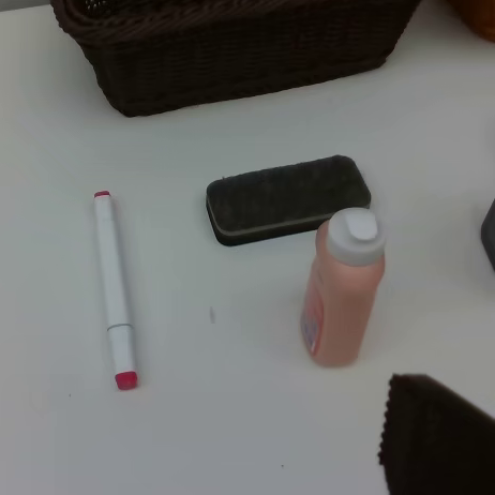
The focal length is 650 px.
Q1. What's the forward offset of the marker at (120,328) from the fingertips along the tool axis?
A1. About 245 millimetres

Q2. The pink bottle at (348,267): how far in front of the fingers, along the direction the hand points?
A2. About 191 millimetres

Q3. distance left right from fingers to the marker at (120,328)?
A3. 25 millimetres left

Q4. how far ahead of the gripper tips is the deeper basket at (165,50) along its axis
A4. About 393 millimetres

Q5. camera view, up or down, to get the fingers pointed at the deeper basket at (165,50)
A5. Up

